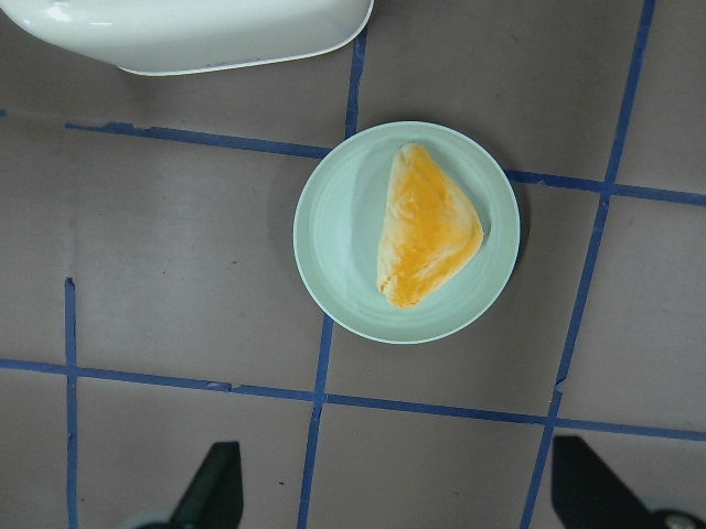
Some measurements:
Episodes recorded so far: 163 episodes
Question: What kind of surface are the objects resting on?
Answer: A grey surface marked with blue lines

Question: Depth to the triangular pastry near <426, 226>, please.
Answer: Approximately 0.422 meters

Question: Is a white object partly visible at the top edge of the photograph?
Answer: Yes, it is.

Question: How far from the camera would you say the spot at <406, 187> is?
Answer: Approximately 0.421 meters

Question: What distance is the green plate near <330, 276> from the camera at?
Answer: Approximately 0.471 meters

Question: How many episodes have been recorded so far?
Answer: 163 episodes

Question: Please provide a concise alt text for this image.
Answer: A golden-topped triangular pastry sits on a pale green plate between two dark gripper fingers at the lower edge.

